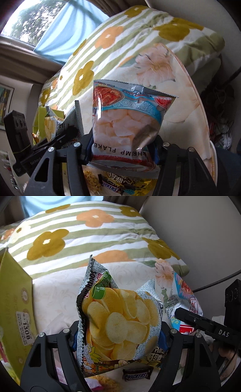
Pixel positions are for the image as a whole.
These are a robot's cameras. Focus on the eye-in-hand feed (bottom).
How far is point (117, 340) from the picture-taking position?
0.215 ft

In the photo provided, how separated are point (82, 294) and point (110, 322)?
0.034 meters

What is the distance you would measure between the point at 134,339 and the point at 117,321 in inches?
0.84

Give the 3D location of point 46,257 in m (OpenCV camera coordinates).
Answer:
(-0.385, -0.182, 0.349)

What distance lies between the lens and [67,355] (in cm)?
4.6

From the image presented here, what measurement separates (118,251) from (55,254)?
0.329 metres

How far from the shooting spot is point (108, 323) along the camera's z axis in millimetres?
64

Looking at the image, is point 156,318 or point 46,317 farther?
point 46,317

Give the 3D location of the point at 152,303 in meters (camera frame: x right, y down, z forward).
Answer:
(0.030, 0.009, 0.084)

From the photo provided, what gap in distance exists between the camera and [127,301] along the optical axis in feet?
0.235

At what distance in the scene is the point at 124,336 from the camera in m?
0.067

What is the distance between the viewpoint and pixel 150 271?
25.6 cm

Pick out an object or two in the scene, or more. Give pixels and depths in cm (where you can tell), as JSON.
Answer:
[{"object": "olive-yellow cardboard box", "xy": [14, 304]}, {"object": "white quilt", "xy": [84, 240], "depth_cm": 44.3}, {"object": "round tabletop", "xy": [59, 292], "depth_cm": 17.6}, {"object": "pale patterned potato chip bag", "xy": [119, 316], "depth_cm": 6.7}]

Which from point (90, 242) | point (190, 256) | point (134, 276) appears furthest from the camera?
point (190, 256)

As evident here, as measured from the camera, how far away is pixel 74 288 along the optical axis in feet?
0.619

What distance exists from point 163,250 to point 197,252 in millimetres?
304

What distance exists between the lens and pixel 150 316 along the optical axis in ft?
0.254

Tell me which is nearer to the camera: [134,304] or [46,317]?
[134,304]
